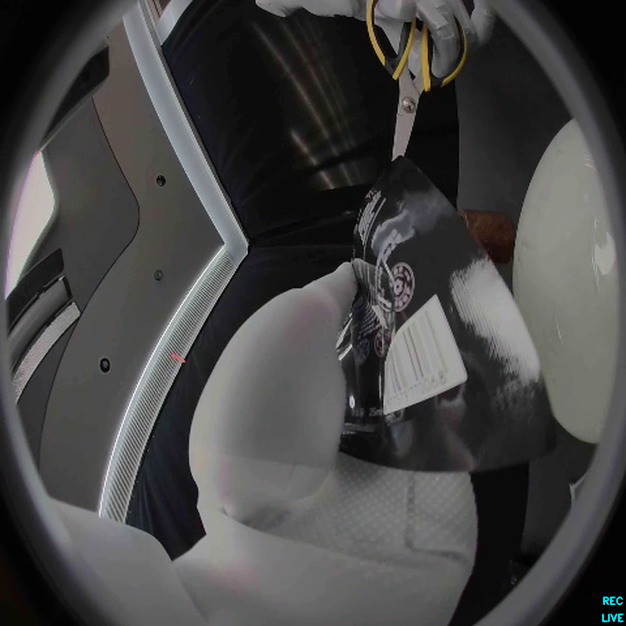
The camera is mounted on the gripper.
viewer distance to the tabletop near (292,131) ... 102 cm.
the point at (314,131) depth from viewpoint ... 99 cm.
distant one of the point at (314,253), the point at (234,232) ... The point at (234,232).
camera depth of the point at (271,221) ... 157 cm.
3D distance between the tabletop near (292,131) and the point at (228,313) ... 123 cm.
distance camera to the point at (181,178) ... 108 cm.
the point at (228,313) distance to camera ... 136 cm.
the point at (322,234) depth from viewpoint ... 132 cm.
